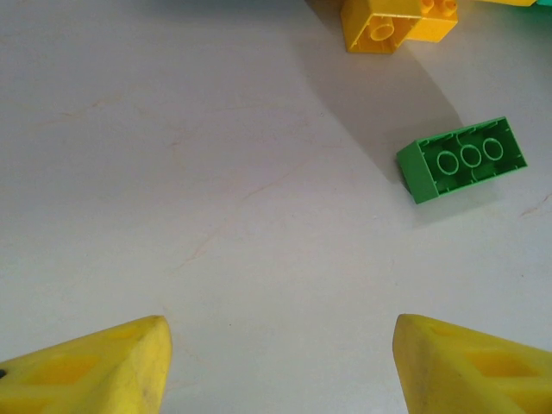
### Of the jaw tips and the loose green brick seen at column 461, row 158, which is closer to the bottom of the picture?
the jaw tips

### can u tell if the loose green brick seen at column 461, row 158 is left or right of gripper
right

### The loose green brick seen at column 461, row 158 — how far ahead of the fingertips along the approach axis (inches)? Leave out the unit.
4.1

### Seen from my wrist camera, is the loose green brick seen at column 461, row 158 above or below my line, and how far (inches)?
up by 0.7

